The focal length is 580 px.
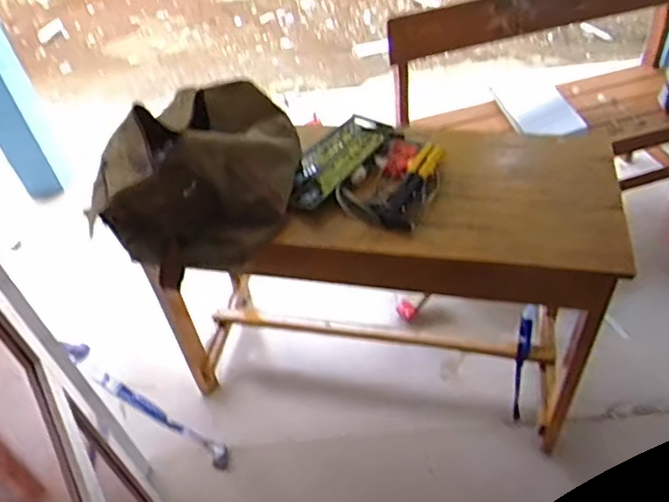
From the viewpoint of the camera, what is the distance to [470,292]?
4.088 ft

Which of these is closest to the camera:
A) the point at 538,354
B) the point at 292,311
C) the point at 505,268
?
the point at 505,268

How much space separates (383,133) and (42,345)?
0.866 m

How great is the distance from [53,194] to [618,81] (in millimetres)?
2376

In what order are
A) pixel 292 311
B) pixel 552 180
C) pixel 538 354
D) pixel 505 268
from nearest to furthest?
pixel 505 268, pixel 552 180, pixel 538 354, pixel 292 311

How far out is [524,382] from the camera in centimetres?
164.5

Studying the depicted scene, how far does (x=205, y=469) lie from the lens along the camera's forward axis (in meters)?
1.646

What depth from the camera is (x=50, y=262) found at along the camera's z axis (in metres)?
2.330

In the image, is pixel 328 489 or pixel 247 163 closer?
pixel 247 163

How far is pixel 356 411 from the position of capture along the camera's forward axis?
162.1 centimetres

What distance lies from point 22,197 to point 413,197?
2049 mm

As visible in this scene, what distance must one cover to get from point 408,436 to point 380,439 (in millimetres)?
78

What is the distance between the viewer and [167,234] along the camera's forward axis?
1178 mm

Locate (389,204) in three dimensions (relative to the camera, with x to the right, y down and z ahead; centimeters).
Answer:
(11.6, -9.8, 122.2)

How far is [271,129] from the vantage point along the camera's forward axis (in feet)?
4.224

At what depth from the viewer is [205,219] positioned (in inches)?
46.32

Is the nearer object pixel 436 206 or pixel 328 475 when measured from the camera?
pixel 436 206

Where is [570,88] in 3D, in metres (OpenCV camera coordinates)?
(0.879, -0.607, 2.151)

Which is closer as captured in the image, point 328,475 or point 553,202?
point 553,202

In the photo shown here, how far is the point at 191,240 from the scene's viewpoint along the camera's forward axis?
3.907ft

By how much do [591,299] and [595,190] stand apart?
0.887 ft

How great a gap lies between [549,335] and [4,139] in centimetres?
222.1

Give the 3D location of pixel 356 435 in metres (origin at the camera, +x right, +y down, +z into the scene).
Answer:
(0.062, 0.514, 1.604)
